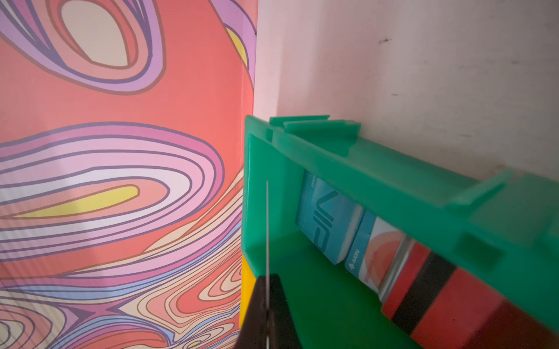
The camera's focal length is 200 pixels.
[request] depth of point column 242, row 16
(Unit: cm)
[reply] Point column 242, row 16 sits 27.4 cm from the camera.
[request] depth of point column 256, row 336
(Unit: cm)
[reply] Point column 256, row 336 sits 6.0 cm from the camera.
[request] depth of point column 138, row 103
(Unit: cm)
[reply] Point column 138, row 103 sits 26.1 cm from the camera.
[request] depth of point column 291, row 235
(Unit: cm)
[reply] Point column 291, row 235 sits 19.2 cm from the camera.
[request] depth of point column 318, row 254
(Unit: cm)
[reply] Point column 318, row 254 sits 17.4 cm from the camera.
